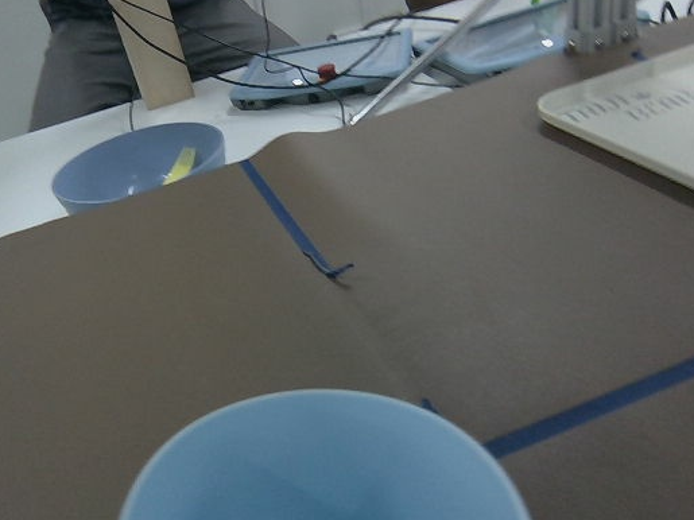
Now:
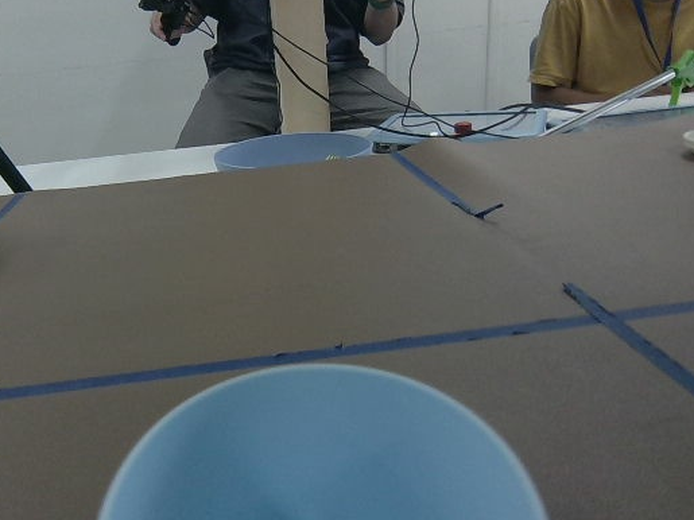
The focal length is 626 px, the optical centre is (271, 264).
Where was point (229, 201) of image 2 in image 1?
[61, 278]
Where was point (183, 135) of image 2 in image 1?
[36, 109]
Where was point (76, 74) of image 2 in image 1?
out of view
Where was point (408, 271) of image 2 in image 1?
[253, 396]
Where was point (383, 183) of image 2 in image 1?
[231, 222]
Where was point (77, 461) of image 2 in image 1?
out of view
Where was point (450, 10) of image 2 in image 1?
out of view
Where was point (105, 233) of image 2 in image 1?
out of view
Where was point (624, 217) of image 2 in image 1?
[480, 257]
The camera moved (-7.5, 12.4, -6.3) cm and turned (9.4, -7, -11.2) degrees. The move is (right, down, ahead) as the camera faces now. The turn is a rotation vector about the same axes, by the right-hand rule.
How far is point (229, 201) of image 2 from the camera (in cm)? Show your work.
Same point in image 1: (61, 278)
Lens distortion: small
Without the rotation = (61, 278) rotated by (-9.4, 7, 11.2) degrees = (132, 346)
Disparity in y = 346 - 201 = 145 px
Pixels from centre = 346 - 264 = 82 px
Depth = (focal length * move down - pixels from centre * move ahead) / disparity = (626 * 12.4 - 82 * (-6.3)) / 145 = (7762.4 - (-516.6)) / 145 = 8279 / 145 = 57.1 cm
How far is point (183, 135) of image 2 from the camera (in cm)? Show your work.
Same point in image 1: (36, 109)
Lens distortion: small
Without the rotation = (36, 109) rotated by (-9.4, 7, 11.2) degrees = (147, 185)
Disparity in y = 185 - 135 = 50 px
Pixels from centre = 185 - 264 = -79 px
Depth = (focal length * move down - pixels from centre * move ahead) / disparity = (626 * 12.4 - (-79) * (-6.3)) / 50 = (7762.4 - 497.7) / 50 = 7264.7 / 50 = 145.3 cm
